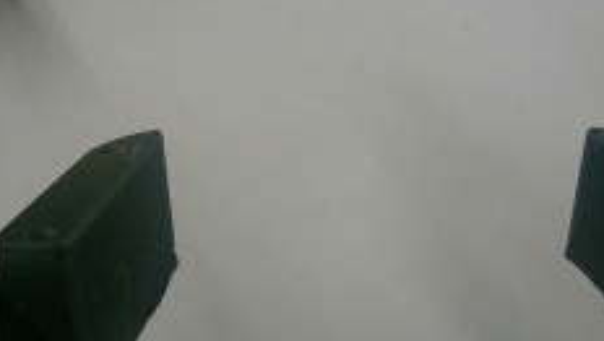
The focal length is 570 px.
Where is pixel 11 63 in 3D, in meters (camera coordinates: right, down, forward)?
(-0.136, -0.050, 0.272)

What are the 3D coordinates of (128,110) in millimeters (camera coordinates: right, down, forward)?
(-70, -24, 234)

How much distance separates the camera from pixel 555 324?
150mm

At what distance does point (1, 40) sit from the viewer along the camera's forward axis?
282 millimetres

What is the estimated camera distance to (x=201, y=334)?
182 mm

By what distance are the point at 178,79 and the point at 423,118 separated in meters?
0.102

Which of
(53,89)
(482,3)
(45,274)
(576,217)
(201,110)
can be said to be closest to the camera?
(45,274)

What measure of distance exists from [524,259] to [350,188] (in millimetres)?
59

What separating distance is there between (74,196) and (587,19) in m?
0.173

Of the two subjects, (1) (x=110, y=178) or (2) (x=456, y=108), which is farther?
(2) (x=456, y=108)

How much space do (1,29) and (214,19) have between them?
121 millimetres

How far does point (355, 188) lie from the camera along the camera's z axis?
0.609 ft

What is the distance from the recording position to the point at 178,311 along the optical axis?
0.188 meters

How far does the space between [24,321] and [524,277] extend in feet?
0.428

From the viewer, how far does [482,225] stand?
16.7 cm

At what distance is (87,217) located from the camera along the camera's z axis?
0.076 metres

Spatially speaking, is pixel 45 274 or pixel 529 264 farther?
pixel 529 264

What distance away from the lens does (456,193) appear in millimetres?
174

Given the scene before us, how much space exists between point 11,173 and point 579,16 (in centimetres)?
22.8

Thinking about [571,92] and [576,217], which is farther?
[571,92]

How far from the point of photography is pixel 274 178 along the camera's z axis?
0.649 ft

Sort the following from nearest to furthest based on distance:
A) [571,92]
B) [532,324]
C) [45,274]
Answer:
[45,274]
[532,324]
[571,92]

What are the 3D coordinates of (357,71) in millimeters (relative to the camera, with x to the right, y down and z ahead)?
(21, -36, 205)
